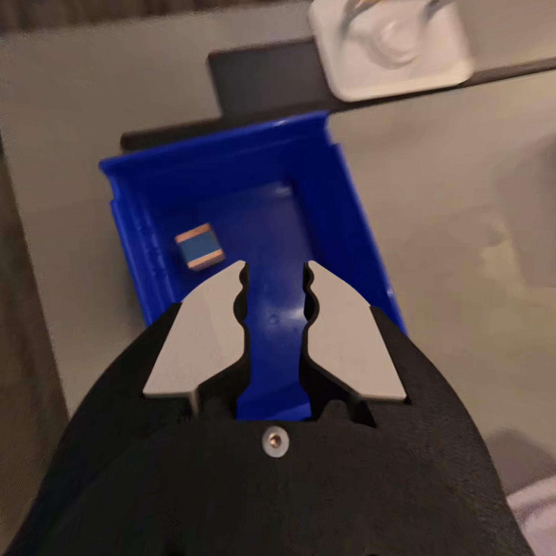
Query: Does point 241,51 sit beyond the 20 centimetres mark from the camera?
A: Yes
B: No
Result: A: Yes
Query: Work out whether point 138,206 or point 513,185 is the more distant one.
A: point 138,206
B: point 513,185
Result: B: point 513,185
Query: Distance between point 90,85 and point 47,374 please
A: 164 centimetres
B: 110 centimetres
Result: B: 110 centimetres
